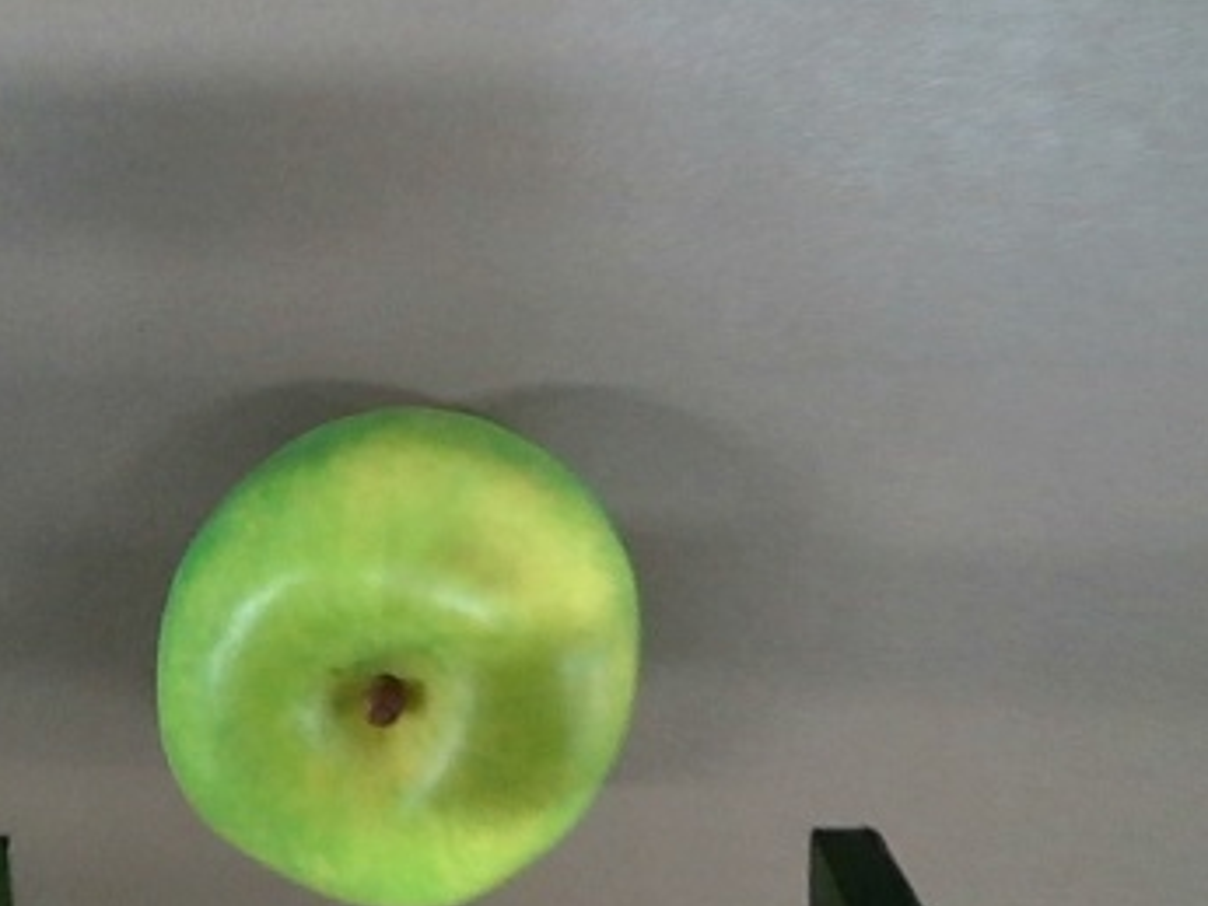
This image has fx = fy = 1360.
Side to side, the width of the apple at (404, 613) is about 7cm.
